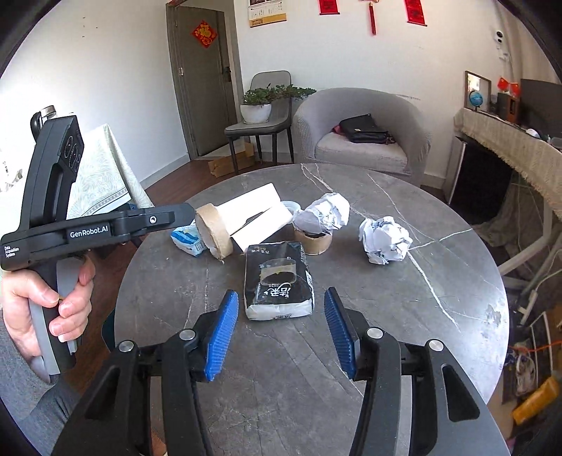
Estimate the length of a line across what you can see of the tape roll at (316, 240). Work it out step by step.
Real span ≈ 3.7 cm
Opposite edges: (295, 240), (329, 246)
Apparent span = √((329 − 295)² + (246 − 240)²) = 35 px
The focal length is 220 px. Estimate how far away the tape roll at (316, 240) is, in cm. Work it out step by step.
Distance from the camera = focal length × real span / apparent span = 220 × 3.7 / 35 = 23.3 cm
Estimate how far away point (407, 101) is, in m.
0.95
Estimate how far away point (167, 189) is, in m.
1.71
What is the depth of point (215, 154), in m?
2.32
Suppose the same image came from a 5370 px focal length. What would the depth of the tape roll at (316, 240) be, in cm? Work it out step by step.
Distance from the camera = focal length × real span / apparent span = 5370 × 3.7 / 35 = 567.7 cm
